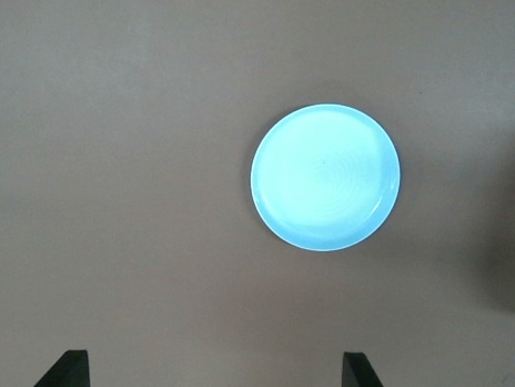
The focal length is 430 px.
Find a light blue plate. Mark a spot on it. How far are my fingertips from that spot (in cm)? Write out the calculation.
Where the fingertips would meet: at (215, 376), depth ≈ 16.4 cm
Light blue plate: at (324, 178), depth ≈ 55.1 cm
Ahead = object depth − fingertip depth = 55.1 − 16.4 = 38.7 cm
Right of the fingertips ≈ 11.6 cm
Down from the fingertips ≈ -10.7 cm
Straight-line distance = √(ahead² + right² + down²) = √(38.7² + 11.6² + (-10.7)²) = 41.8 cm
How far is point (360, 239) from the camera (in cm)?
55.2
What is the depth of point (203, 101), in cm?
54.1
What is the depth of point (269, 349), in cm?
61.3
